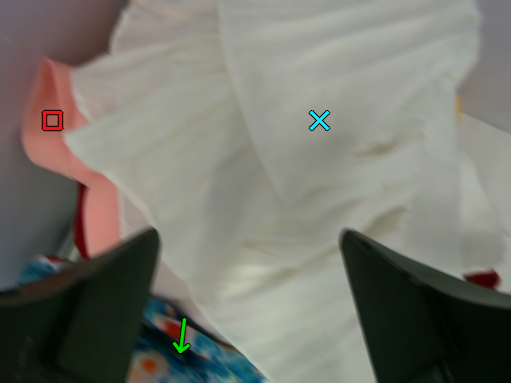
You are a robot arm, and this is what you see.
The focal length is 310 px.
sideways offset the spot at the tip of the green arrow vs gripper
7.0 cm left
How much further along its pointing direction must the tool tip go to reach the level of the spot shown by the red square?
14.4 cm
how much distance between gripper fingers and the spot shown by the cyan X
7.9 cm
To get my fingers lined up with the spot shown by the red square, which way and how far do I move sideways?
18.0 cm left
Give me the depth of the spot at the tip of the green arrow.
29.2 cm
